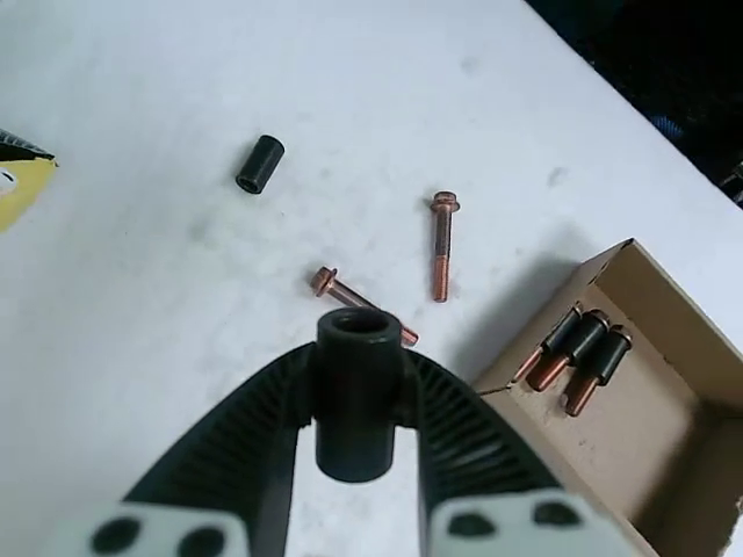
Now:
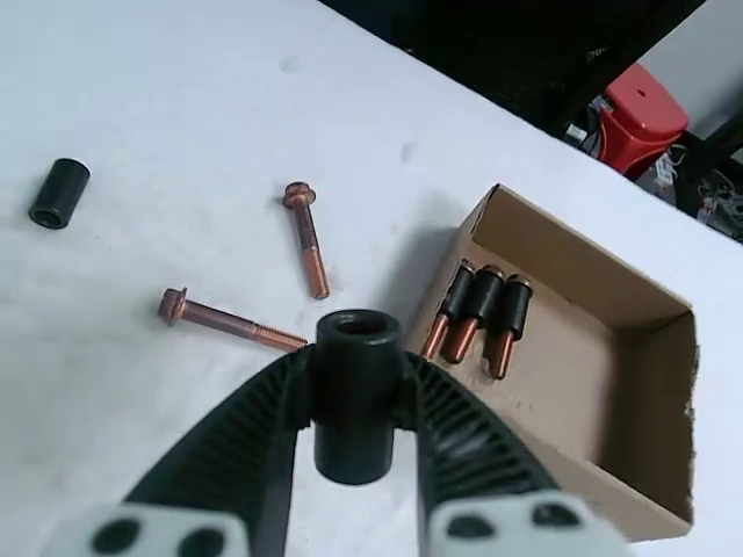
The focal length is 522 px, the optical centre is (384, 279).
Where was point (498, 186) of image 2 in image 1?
[632, 241]
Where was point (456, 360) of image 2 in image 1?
[539, 388]
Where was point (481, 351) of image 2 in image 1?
[564, 386]
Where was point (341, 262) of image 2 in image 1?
[464, 273]
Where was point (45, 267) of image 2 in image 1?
[239, 225]
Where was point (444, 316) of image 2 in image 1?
[540, 347]
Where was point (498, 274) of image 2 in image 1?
[603, 321]
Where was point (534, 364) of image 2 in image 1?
[610, 412]
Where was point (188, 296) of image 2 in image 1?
[337, 277]
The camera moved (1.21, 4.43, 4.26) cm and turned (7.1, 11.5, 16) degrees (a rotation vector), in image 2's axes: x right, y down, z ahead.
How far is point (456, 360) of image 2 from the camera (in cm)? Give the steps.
Match in image 1: (539, 388)
Lens distortion: small
With the camera's turn undone = (539, 388) rotated by (-7.1, -11.5, -16) degrees = (466, 418)
Disparity in y = 418 - 360 = 58 px
Pixels from centre = 418 - 279 = 139 px
Depth = (focal length * move down - pixels from centre * move ahead) / disparity = (522 * 4.43 - 139 * 4.26) / 58 = (2312.46 - 592.14) / 58 = 1720.32 / 58 = 29.7 cm
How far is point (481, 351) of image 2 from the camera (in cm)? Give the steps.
Match in image 1: (564, 386)
Lens distortion: small
With the camera's turn undone = (564, 386) rotated by (-7.1, -11.5, -16) degrees = (488, 408)
Disparity in y = 408 - 351 = 57 px
Pixels from centre = 408 - 279 = 129 px
Depth = (focal length * move down - pixels from centre * move ahead) / disparity = (522 * 4.43 - 129 * 4.26) / 57 = (2312.46 - 549.54) / 57 = 1762.92 / 57 = 30.9 cm
